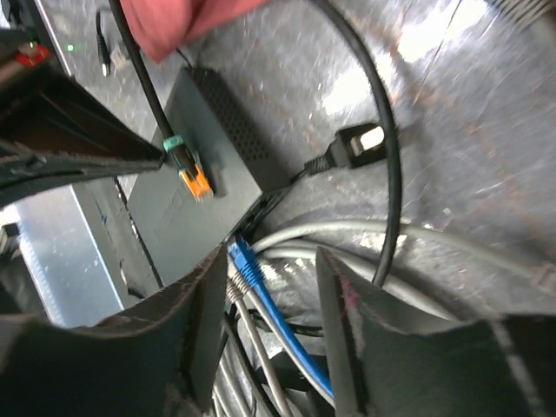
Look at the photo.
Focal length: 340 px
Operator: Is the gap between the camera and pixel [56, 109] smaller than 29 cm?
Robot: Yes
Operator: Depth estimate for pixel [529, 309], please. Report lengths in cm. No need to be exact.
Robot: 15 cm
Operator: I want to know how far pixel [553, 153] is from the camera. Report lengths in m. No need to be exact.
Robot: 0.13 m
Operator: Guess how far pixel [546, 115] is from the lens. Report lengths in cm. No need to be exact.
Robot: 13 cm
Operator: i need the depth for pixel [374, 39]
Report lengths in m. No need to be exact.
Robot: 0.16 m
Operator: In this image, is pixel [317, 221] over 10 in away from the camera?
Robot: No
